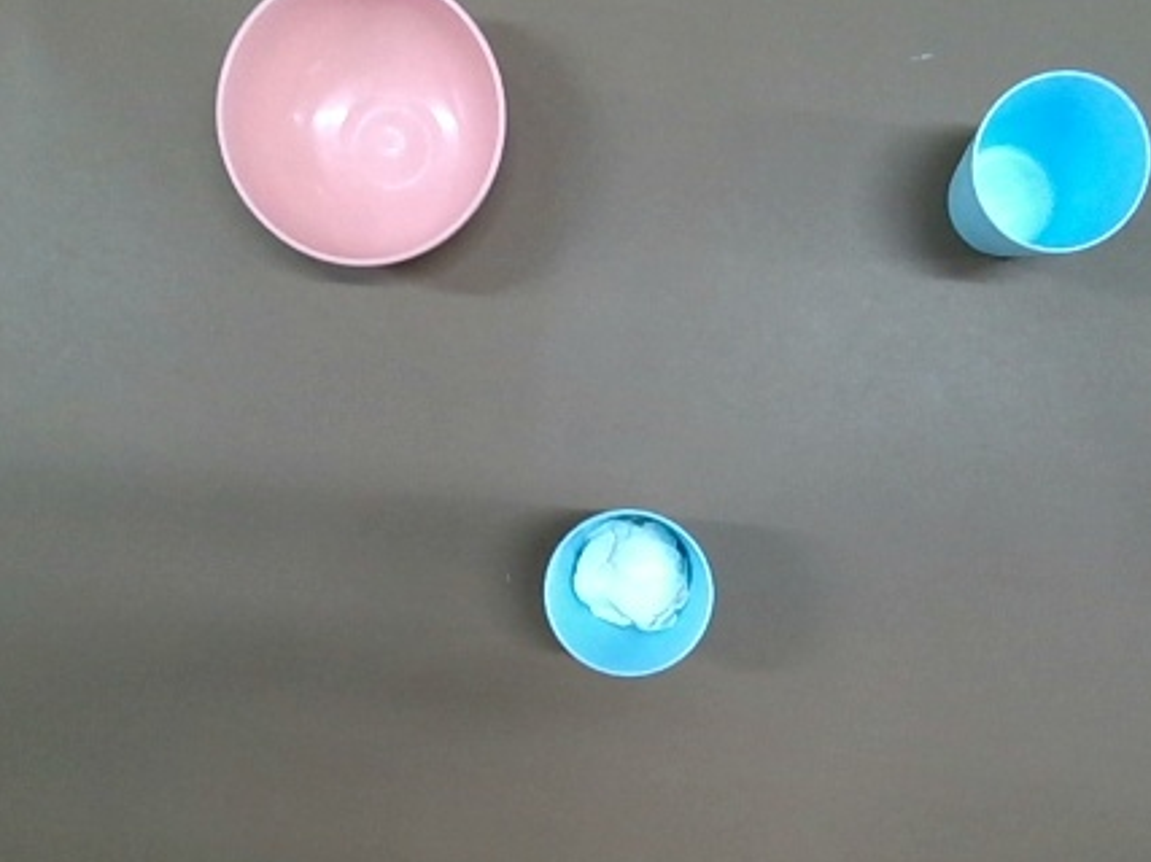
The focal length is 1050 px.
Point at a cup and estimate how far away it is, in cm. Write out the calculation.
Pixel: (1052, 179)
Edges: (1049, 74), (1049, 254)
Size in pixels = 254 - 74 = 180 px
Real size ≈ 8.3 cm
Distance = focal length * real size / size in pixels = 1050 * 8.3 / 180 = 48.4 cm
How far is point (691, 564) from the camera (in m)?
0.518
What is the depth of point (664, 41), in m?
0.514
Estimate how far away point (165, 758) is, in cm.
56.8
